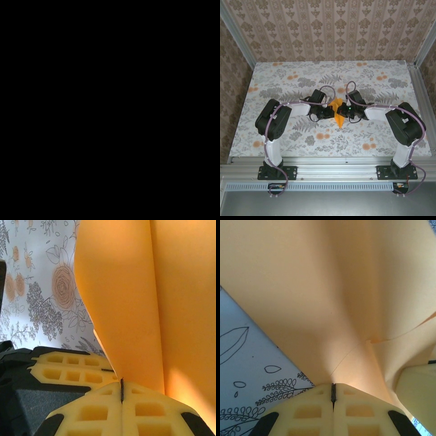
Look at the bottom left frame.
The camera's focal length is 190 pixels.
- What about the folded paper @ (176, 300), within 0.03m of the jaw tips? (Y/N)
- N
